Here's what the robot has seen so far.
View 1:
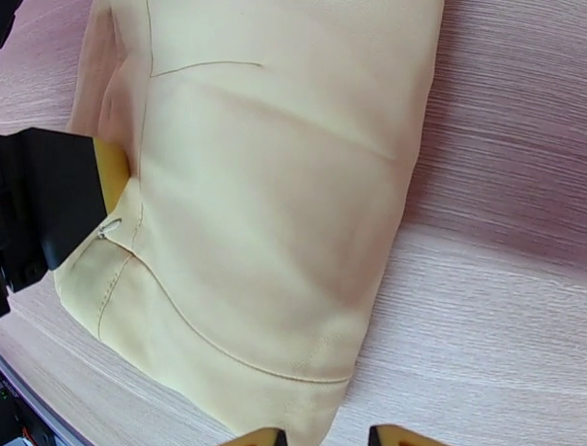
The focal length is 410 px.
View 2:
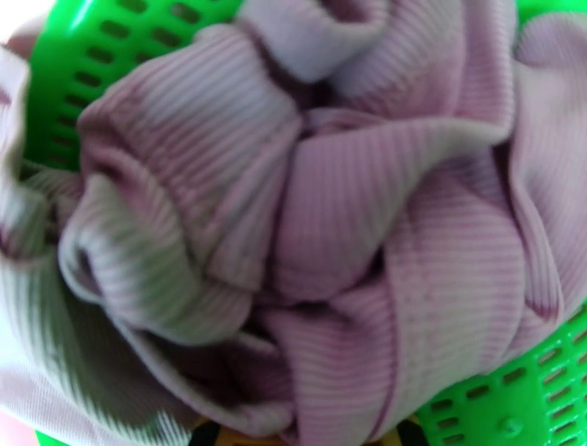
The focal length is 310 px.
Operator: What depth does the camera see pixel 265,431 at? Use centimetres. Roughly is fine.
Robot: 6cm
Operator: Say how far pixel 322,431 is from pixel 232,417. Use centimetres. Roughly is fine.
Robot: 2cm
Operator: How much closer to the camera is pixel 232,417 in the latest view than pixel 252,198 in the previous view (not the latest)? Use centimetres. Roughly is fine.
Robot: 9cm
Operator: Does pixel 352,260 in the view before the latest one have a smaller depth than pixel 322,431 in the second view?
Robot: no
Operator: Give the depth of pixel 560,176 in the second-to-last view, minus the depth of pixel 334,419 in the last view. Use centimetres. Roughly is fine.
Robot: 7cm
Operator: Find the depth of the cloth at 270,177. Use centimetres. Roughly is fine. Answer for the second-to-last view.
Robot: 14cm
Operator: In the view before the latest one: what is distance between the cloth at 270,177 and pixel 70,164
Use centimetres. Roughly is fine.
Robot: 9cm
